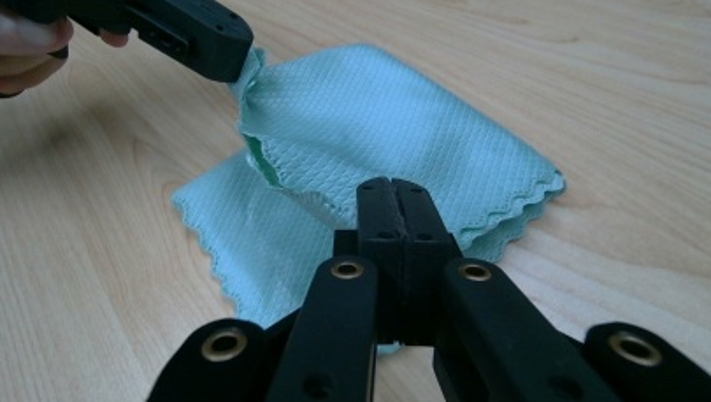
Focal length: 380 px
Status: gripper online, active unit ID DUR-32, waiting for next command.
Q1. How far off is the surface at x=536, y=287 from the cloth at x=381, y=120? Spell it out.
A1. Eight centimetres.

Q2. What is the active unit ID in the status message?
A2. DUR-32

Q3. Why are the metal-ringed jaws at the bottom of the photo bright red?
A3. They're black, not red.

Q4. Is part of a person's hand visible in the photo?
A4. Yes, at the top left.

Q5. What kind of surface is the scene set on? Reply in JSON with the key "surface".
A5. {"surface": "light wood-grain tabletop"}

